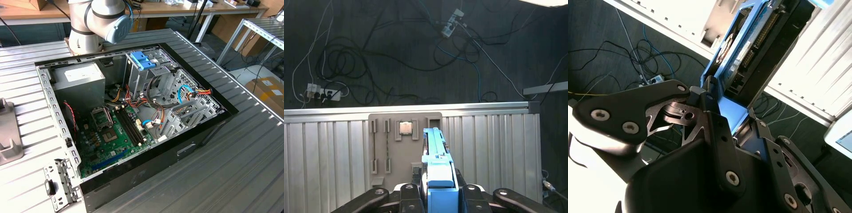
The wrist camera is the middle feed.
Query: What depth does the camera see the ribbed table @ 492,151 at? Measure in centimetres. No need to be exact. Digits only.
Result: 53
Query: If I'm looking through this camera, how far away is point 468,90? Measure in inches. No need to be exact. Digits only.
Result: 54
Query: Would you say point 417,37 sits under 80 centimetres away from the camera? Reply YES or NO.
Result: NO
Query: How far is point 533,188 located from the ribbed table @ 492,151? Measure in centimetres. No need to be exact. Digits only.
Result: 18
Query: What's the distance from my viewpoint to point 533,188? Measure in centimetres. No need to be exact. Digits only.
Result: 54
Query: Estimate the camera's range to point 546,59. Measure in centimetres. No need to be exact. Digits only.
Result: 145
